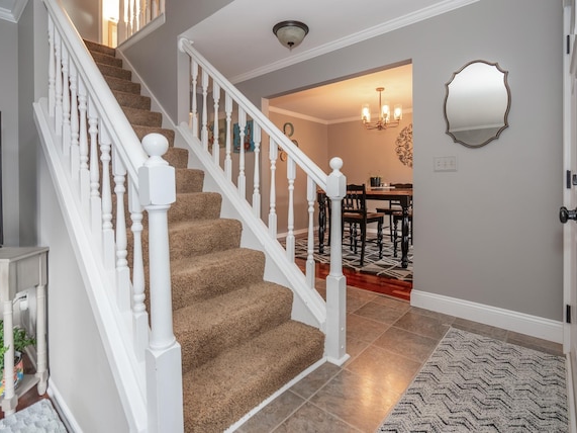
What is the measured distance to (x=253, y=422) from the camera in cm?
141

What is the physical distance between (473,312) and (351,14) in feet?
8.18

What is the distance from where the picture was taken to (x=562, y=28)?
77.4 inches

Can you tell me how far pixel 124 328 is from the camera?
4.00 feet

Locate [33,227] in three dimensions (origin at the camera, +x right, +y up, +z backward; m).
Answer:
(-1.55, -0.06, -2.01)

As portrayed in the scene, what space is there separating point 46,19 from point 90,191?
4.06ft

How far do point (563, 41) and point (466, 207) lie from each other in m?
1.15

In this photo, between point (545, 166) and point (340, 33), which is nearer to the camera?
point (545, 166)

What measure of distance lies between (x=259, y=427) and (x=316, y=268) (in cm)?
259

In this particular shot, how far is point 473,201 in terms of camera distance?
94.0 inches

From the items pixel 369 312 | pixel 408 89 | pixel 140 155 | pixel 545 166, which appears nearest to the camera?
pixel 140 155

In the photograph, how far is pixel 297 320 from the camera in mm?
1989

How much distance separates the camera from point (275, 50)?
3319 millimetres

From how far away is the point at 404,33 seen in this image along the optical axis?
2.65 metres

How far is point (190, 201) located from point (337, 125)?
5748mm

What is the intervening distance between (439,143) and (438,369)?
1.64 metres

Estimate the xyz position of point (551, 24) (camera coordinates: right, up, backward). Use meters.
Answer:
(1.65, 1.20, -2.02)

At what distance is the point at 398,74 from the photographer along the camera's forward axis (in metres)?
4.31

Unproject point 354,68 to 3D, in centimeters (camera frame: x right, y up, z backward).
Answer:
(61, 136, -299)

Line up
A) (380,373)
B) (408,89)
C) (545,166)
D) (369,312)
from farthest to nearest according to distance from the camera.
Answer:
(408,89), (369,312), (545,166), (380,373)

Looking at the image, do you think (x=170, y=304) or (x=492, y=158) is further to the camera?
(x=492, y=158)

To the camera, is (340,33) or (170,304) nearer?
(170,304)

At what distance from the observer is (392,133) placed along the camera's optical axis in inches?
256
